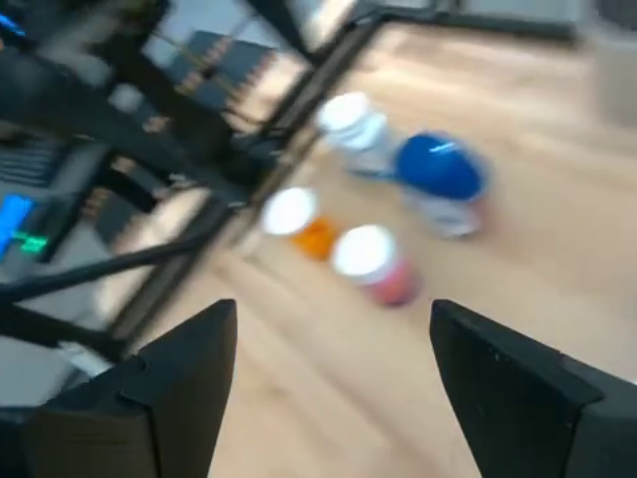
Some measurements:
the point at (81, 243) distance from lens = 2276 mm
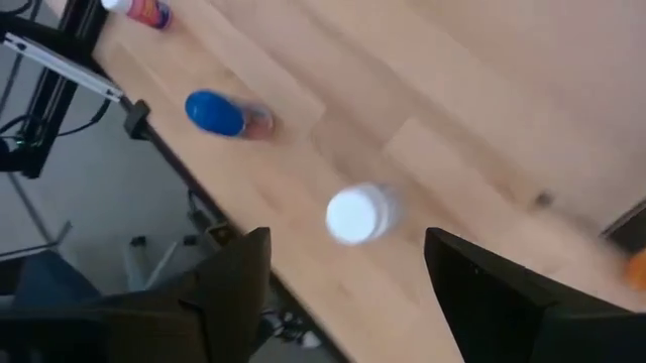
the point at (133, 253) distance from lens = 1679 mm
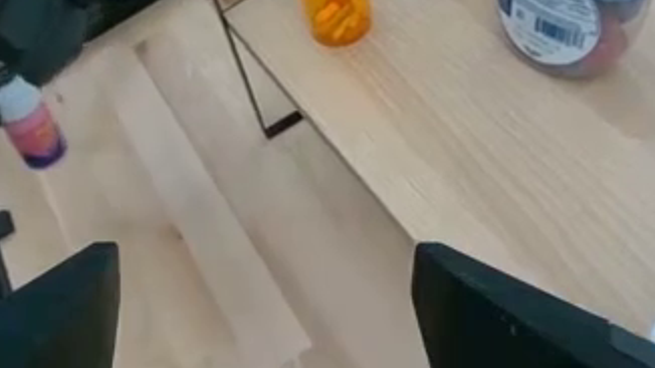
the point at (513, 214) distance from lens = 337 mm
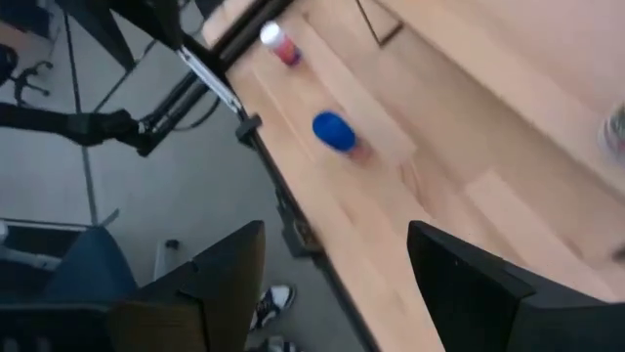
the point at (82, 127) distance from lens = 650 mm
